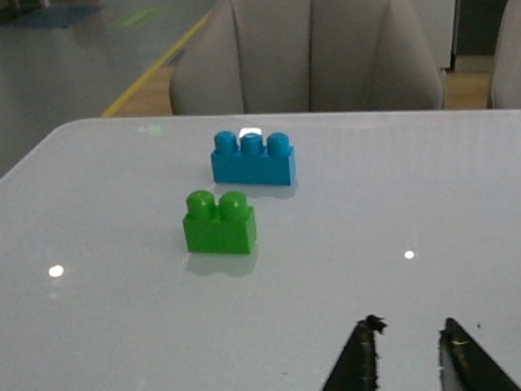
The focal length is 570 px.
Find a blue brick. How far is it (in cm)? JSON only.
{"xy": [248, 163], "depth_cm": 66.6}
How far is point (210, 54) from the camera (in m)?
1.002
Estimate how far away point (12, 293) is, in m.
0.509
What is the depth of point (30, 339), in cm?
45.8
